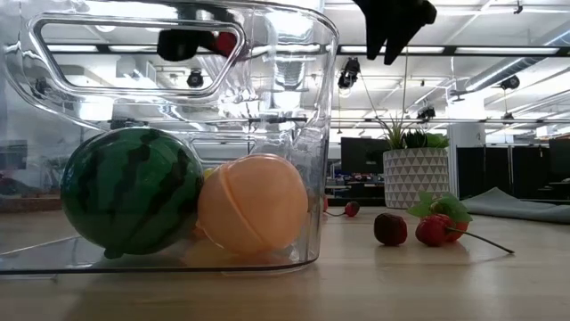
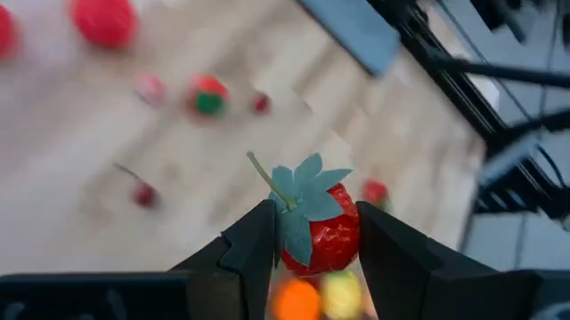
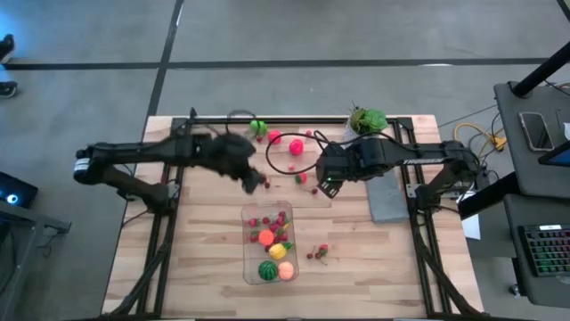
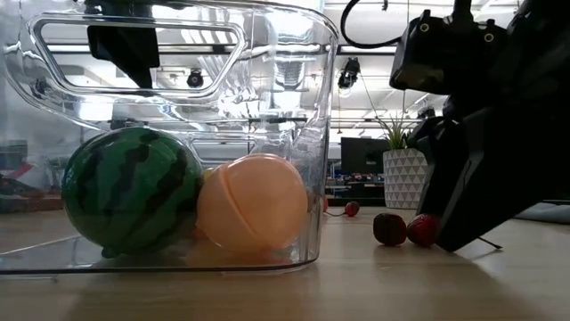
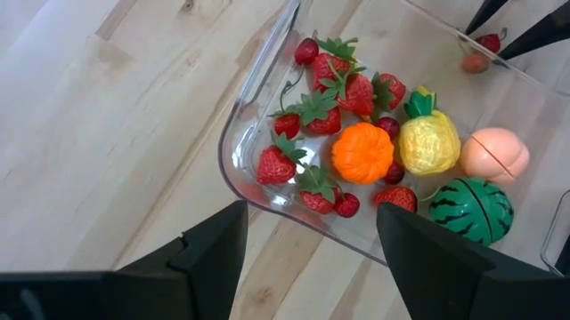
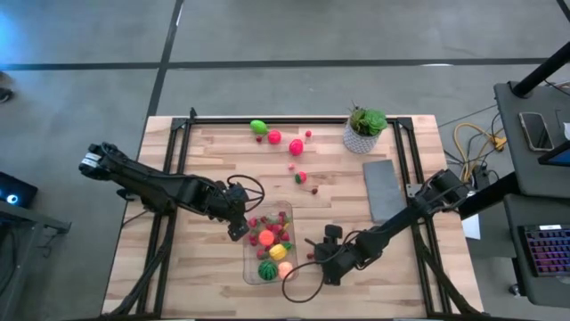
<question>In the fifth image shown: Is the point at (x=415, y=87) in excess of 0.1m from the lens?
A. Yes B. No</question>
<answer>A. Yes</answer>
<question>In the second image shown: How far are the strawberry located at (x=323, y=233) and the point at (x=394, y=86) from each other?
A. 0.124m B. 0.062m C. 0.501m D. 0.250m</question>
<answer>C. 0.501m</answer>
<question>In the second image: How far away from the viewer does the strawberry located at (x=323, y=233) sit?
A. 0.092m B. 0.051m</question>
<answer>A. 0.092m</answer>
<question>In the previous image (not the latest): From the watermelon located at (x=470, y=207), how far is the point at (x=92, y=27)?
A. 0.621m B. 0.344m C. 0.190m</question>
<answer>B. 0.344m</answer>
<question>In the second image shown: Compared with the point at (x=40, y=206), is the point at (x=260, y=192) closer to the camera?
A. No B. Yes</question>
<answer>A. No</answer>
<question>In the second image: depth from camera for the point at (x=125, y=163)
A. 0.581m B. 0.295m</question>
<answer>B. 0.295m</answer>
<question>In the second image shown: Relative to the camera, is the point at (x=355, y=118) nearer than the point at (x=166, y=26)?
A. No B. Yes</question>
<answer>A. No</answer>
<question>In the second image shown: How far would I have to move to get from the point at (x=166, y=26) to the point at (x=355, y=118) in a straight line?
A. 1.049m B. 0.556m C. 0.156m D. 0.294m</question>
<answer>D. 0.294m</answer>
